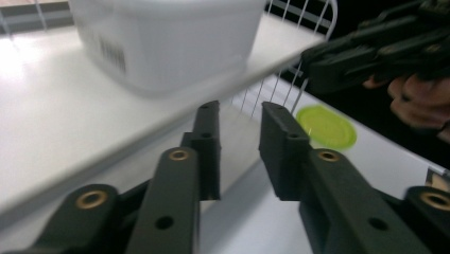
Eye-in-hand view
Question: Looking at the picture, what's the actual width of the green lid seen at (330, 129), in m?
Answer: about 0.107 m

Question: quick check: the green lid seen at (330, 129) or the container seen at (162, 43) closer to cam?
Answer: the container

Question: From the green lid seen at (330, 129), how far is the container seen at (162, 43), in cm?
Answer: about 36.0 cm

